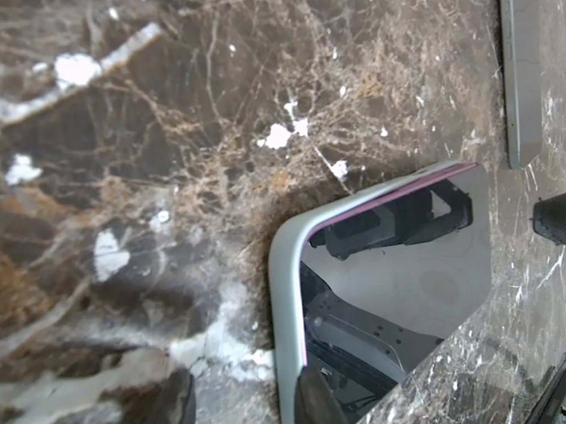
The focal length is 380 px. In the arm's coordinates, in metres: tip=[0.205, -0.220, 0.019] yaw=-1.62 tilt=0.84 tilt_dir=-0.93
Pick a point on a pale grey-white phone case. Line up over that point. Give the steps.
Pale grey-white phone case: at (285, 284)
Spot straight below the gripper: (207, 374)
Error right in the picture ≈ 0.021 m
Error up in the picture ≈ 0.022 m
Picture right, in the arm's axes = (cos(yaw), sin(yaw)) = (cos(-1.62), sin(-1.62)) = (-0.049, -0.999)
Picture up, in the arm's axes = (-sin(yaw), cos(yaw)) = (0.999, -0.049)
Move = error right × picture right + error up × picture up = 0.021 × (-0.049, -0.999) + 0.022 × (0.999, -0.049) = (0.021, -0.022) m
New position = tip + move = (0.205, -0.220) + (0.021, -0.022) = (0.226, -0.242) m
Distance to move = √(0.021² + (-0.022)²) = 0.030 m
Lined up already (within 0.02 m)? 0.030 ≥ 0.02, so no
